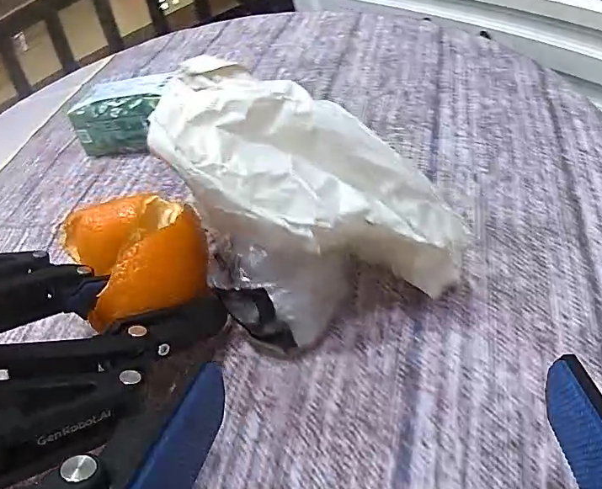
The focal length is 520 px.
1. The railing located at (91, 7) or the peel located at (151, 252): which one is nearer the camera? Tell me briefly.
The peel is in front.
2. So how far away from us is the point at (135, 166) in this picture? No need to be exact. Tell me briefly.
Estimated at 0.37 m.
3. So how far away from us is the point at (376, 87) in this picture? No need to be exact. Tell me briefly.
Depth: 0.36 m.
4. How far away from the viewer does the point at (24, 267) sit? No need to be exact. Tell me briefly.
0.20 m from the camera.
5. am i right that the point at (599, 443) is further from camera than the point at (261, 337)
no
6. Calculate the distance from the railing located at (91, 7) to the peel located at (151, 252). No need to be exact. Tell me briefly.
That's roughly 1.29 m.
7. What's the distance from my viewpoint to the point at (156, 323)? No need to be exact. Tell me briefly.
I'd say 0.18 m.
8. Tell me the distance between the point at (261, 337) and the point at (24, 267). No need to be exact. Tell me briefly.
Around 0.11 m, point to point.
